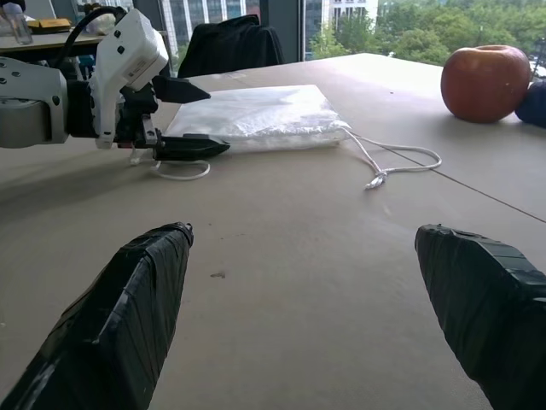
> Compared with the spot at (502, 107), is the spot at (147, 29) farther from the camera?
No
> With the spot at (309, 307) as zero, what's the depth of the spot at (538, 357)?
-0.111m
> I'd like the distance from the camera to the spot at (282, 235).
0.220m
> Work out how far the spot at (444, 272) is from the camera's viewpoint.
0.085m
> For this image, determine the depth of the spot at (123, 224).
0.239m
